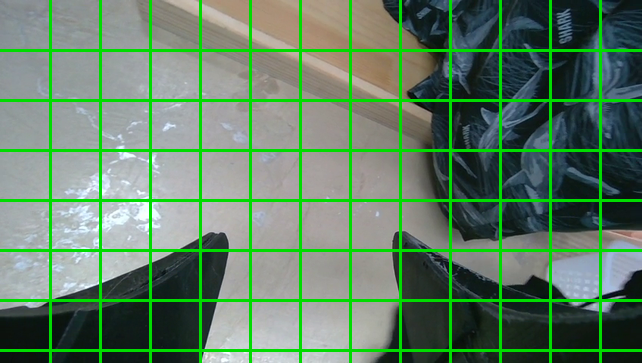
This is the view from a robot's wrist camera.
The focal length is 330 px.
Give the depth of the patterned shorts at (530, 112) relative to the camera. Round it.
0.27 m

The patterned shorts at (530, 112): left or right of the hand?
right

